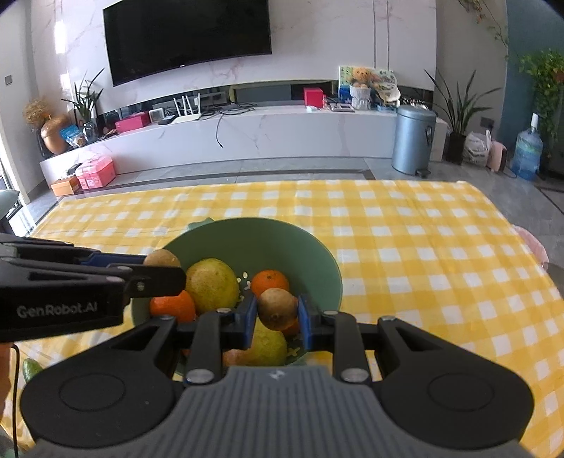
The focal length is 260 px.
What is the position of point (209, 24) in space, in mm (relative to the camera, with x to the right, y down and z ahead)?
(-441, -1361, 1232)

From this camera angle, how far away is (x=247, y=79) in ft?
5.14

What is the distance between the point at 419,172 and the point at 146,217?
4.840 feet

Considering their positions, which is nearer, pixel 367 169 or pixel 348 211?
pixel 348 211

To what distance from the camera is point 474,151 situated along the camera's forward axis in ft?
4.90

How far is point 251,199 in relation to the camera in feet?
1.62

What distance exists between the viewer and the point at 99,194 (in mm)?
1547

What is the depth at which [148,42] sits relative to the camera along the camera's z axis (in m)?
1.28

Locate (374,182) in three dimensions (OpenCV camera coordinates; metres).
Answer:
(0.202, -0.117, 0.525)

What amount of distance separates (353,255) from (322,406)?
12.91 inches

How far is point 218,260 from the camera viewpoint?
0.952 feet

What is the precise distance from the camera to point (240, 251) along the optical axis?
315 millimetres

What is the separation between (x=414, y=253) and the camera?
0.35m

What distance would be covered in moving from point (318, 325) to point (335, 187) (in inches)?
17.45

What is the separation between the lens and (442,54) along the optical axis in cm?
129.8

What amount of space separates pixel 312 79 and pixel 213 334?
1862 millimetres

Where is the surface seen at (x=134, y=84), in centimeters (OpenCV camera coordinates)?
(-109.5, -117.0, 154.3)

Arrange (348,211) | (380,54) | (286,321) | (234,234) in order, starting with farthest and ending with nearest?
(380,54) > (348,211) > (234,234) > (286,321)

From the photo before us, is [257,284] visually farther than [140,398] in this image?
Yes

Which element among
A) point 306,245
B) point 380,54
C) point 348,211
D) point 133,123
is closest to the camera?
point 306,245

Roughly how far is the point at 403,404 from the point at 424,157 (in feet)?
5.37

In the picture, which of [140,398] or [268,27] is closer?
[140,398]

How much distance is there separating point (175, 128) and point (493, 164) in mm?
2340
